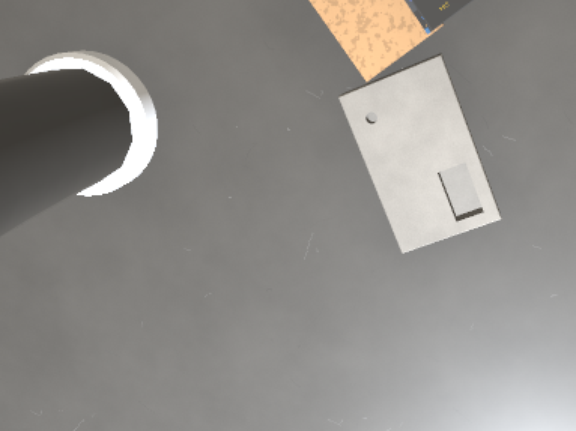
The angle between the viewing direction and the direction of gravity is 20°.
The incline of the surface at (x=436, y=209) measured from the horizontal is 0°.
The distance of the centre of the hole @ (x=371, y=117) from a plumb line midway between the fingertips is 5 centimeters.
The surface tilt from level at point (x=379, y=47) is 0°.
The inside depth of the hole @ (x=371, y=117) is 1 centimeter.
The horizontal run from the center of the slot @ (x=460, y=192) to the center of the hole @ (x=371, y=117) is 7 centimeters.
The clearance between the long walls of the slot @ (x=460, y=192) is 2 centimeters.
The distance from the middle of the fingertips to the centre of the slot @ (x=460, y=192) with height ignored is 2 centimeters.
